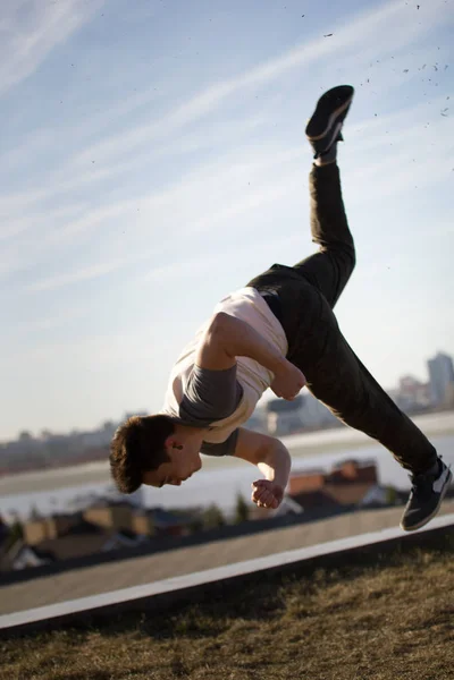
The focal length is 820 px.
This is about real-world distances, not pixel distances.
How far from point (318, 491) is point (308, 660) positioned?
37.9 feet

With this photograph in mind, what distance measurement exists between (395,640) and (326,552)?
176 centimetres

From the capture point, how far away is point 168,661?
4.21m

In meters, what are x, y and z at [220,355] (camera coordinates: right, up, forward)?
(-0.02, -0.06, 3.03)

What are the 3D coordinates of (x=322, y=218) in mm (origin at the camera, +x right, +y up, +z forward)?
(504, 642, 4297)

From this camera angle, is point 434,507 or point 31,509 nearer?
point 434,507

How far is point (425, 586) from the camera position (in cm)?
509

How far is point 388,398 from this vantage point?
14.1 ft

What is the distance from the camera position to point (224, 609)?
514 centimetres

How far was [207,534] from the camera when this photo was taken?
8719 mm

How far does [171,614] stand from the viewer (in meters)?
5.10

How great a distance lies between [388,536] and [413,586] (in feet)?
3.43

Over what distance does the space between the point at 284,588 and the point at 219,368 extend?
2824 mm

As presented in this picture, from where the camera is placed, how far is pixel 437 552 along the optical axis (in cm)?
591

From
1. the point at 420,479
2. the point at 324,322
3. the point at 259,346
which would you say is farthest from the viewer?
the point at 420,479

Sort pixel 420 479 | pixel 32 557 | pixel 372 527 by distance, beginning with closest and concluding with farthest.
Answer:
pixel 420 479 → pixel 372 527 → pixel 32 557

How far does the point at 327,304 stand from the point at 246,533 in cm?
525

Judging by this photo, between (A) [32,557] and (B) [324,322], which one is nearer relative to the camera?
(B) [324,322]

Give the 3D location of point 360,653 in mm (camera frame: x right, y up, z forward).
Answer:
(654, -1540, 4008)

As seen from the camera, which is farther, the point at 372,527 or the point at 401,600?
the point at 372,527

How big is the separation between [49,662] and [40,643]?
1.35 feet

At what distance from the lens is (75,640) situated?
15.7 feet

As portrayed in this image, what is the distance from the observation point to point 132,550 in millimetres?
8234
